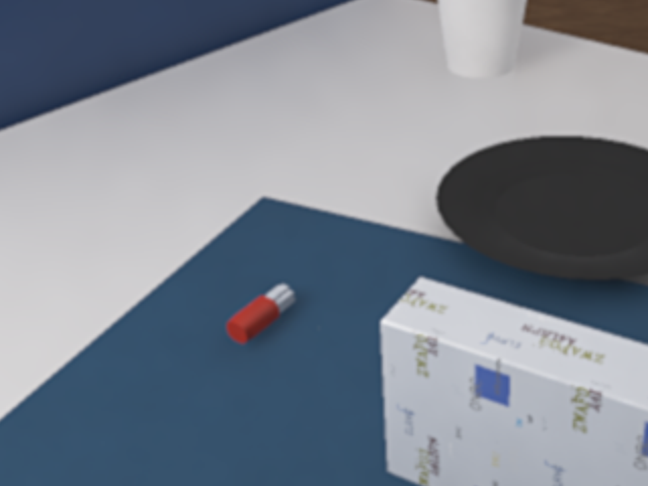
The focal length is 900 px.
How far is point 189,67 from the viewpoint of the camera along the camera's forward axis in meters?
0.862

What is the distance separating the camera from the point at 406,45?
87.7 cm

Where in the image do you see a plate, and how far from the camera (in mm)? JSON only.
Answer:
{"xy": [580, 207], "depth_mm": 593}

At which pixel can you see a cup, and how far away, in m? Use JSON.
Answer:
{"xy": [482, 7], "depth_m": 0.751}

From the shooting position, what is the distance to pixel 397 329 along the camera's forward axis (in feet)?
1.223

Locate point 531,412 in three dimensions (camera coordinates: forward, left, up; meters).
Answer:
(0.354, -0.081, -0.065)

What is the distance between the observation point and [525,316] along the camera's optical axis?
1.214ft

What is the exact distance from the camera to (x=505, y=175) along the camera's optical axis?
62.8cm

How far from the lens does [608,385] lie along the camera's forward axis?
33.3cm

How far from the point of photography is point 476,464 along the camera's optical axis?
387 mm

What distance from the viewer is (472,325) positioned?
36.9 centimetres

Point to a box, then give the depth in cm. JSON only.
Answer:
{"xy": [612, 446], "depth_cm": 34.0}

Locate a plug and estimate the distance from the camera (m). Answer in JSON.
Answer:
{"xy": [260, 314], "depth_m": 0.509}
